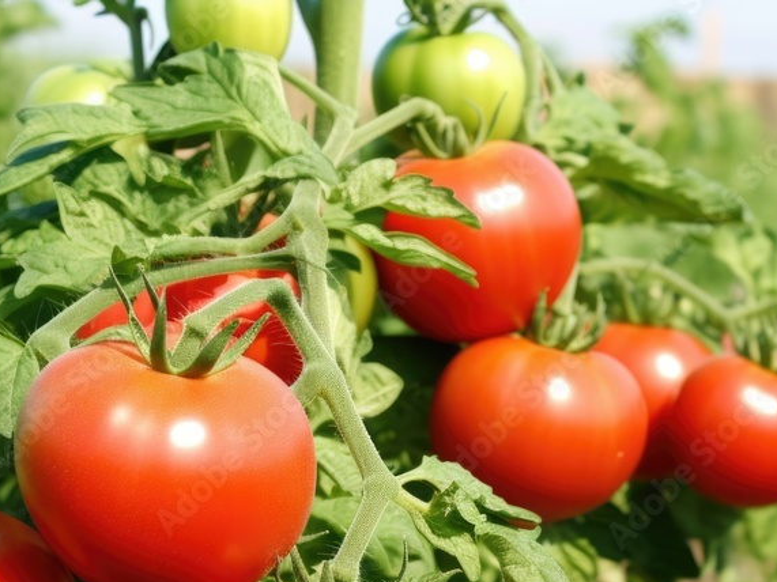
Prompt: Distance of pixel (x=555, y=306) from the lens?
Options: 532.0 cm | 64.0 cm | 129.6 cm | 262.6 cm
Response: 64.0 cm

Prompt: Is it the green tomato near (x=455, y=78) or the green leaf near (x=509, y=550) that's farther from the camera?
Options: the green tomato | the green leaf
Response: the green tomato

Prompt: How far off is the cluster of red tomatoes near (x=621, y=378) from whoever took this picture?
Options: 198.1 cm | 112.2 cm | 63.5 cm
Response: 63.5 cm

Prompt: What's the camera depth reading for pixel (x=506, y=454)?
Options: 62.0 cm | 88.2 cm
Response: 62.0 cm

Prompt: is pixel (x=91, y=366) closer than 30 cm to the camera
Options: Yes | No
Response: No

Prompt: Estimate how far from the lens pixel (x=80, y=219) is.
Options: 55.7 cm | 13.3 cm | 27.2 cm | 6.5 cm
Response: 55.7 cm

